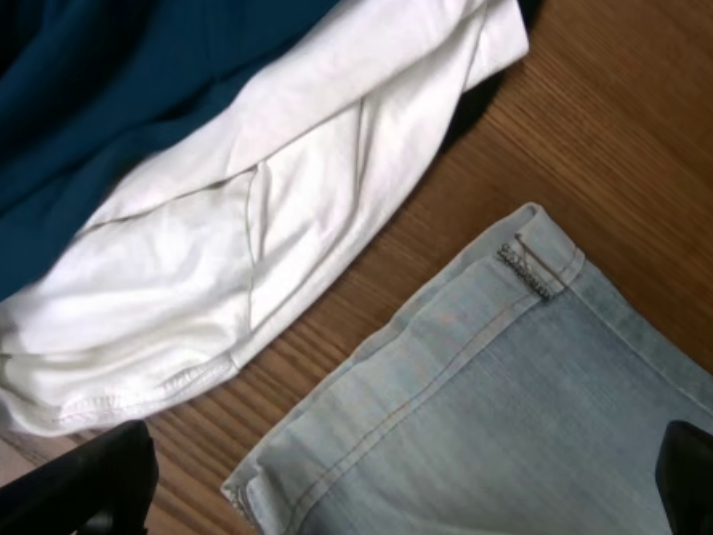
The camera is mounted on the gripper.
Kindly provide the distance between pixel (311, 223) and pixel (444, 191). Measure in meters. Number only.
0.065
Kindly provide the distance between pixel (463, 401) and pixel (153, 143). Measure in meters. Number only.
0.172
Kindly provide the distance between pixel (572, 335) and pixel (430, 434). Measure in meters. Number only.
0.082
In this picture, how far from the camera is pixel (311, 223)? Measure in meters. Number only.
0.209
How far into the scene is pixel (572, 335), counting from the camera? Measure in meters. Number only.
0.240
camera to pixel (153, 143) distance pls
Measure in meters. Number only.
0.212
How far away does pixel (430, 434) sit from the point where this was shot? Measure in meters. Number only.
0.237
